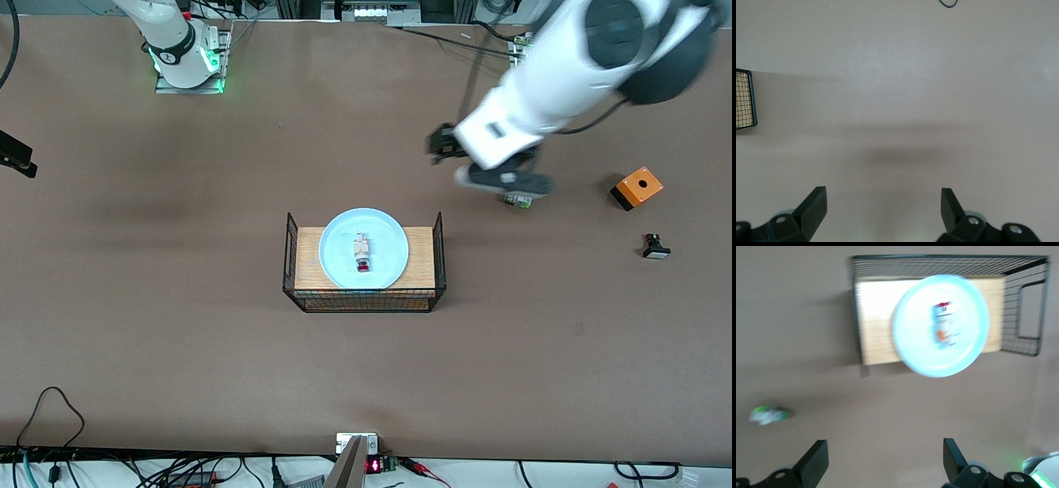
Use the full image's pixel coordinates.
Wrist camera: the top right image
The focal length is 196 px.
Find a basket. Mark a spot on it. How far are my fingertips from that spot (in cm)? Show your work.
Where the fingertips would meet: at (886, 192), depth ≈ 16.4 cm
Basket: at (744, 100), depth ≈ 54.2 cm
Forward = object depth - fingertip depth = 54.2 - 16.4 = 37.8 cm
Right of the fingertips ≈ -42.1 cm
Down from the fingertips ≈ -12.1 cm
Straight-line distance = sqrt(forward^2 + right^2 + down^2) = sqrt(37.8^2 + (-42.1)^2 + (-12.1)^2) = 57.9 cm
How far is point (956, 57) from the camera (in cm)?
56.1
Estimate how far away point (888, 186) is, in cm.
61.5
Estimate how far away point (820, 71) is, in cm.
55.8
